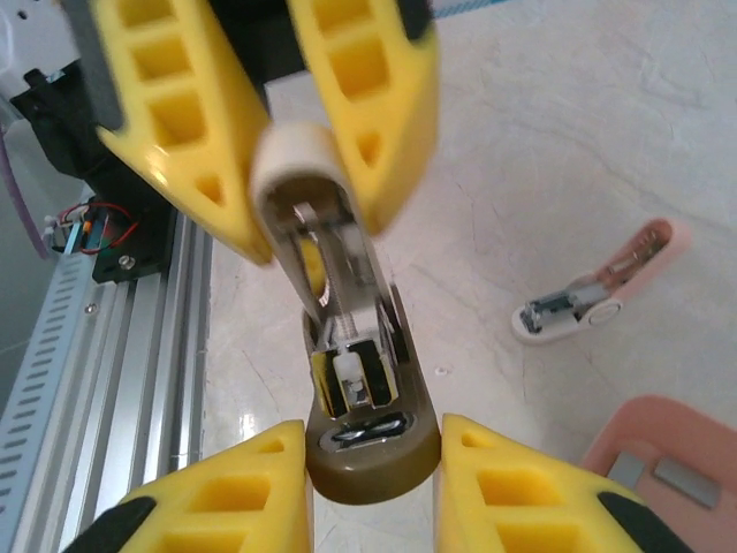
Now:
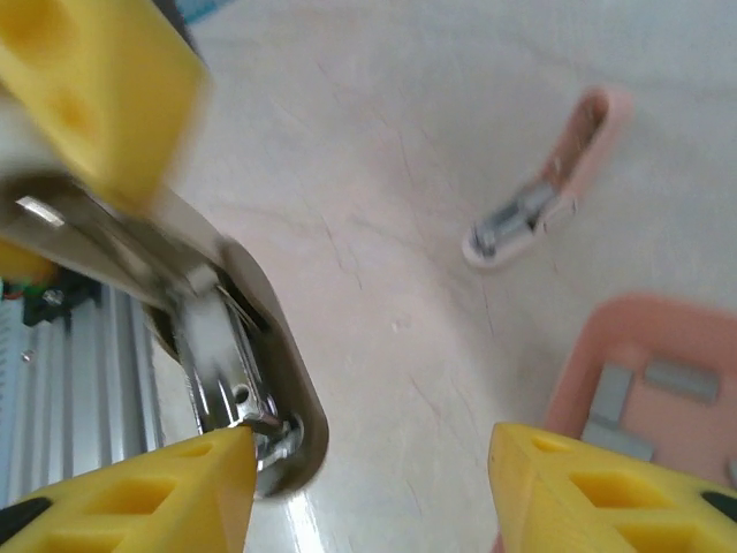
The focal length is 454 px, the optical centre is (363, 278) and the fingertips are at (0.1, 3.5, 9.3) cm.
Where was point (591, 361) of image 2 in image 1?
[608, 447]
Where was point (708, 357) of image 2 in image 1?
[713, 470]
